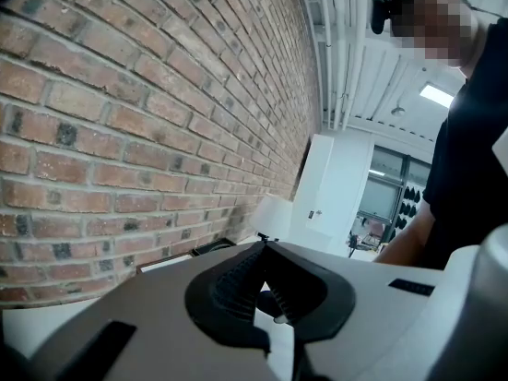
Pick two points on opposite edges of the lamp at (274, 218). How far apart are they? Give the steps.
Physical size ≈ 18.8 cm
Endpoints: (251, 215), (290, 221)
Apparent size = √((290 - 251)² + (221 - 215)²) = 39 px
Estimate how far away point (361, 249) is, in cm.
231.0
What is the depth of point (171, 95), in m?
0.27
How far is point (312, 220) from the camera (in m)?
2.45
